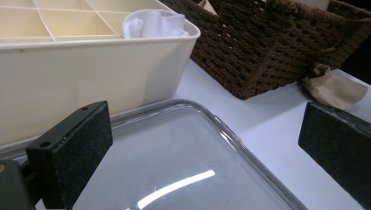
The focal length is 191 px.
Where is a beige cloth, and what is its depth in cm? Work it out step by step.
Location: (334, 86)
Edge pixels: (312, 78), (356, 102)
Size in pixels = sqrt((356 - 312)^2 + (102 - 78)^2) = 50 px
Actual size: about 7.5 cm
Depth = focal length * actual size / size in pixels = 191 * 7.5 / 50 = 28.6 cm
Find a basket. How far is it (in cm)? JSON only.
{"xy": [262, 48], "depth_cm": 20.9}
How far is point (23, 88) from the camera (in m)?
0.112
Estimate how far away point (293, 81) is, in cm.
32.8
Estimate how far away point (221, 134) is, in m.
0.194
